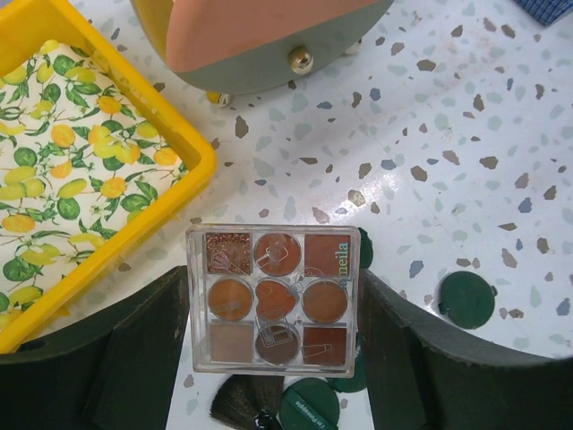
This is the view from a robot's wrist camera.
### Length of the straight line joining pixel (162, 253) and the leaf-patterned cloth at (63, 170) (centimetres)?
About 11.7 cm.

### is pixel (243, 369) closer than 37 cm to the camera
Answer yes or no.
Yes.

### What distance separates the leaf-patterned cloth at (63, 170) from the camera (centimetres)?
About 31.5 cm.

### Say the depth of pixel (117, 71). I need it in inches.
About 12.2 in.

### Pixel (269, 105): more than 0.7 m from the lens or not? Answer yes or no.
No.

